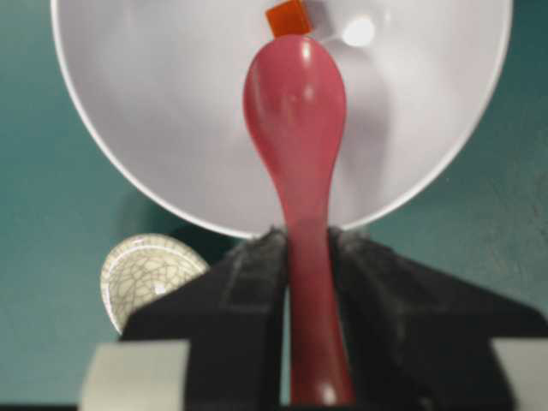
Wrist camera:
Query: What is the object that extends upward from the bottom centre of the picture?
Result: A reddish-pink spoon.
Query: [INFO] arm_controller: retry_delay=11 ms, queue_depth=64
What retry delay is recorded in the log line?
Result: The recorded retry delay is 11 ms.
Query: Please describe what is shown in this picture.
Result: A dark robotic gripper holds a reddish-pink spoon over a white bowl containing a small orange object, with a round patterned item nearby on a green surface.
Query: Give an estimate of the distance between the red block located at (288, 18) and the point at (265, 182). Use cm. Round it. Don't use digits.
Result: six centimetres
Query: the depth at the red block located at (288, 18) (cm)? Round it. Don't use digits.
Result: twenty-one centimetres
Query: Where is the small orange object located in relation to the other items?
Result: The small orange object is in the white bowl.
